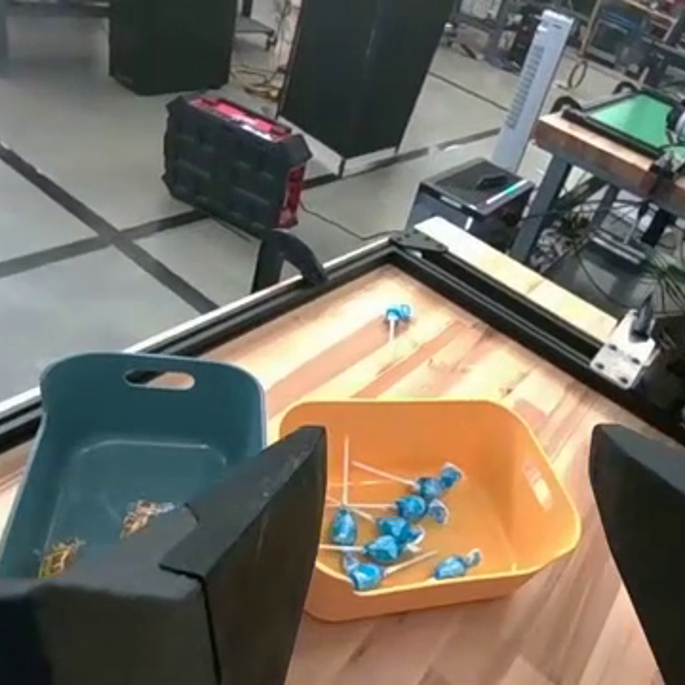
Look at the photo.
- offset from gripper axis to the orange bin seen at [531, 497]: 3.3 in to the right and 8.6 in down.
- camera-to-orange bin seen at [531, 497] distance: 18.8 in.
